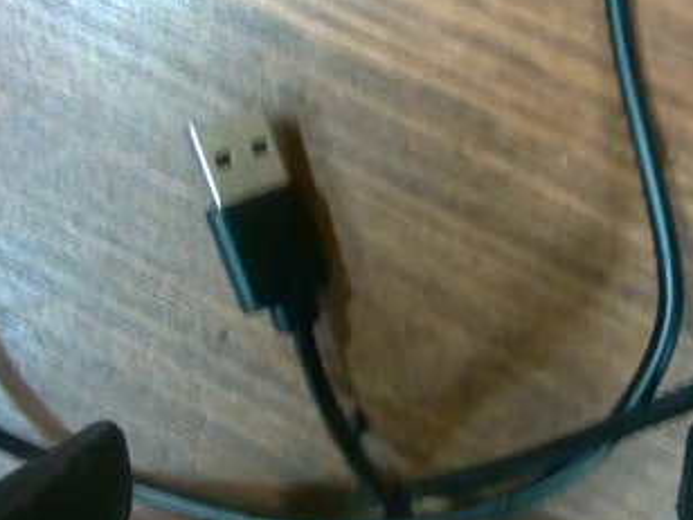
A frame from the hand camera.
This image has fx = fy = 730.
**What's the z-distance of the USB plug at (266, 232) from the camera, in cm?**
I'd say 11 cm.

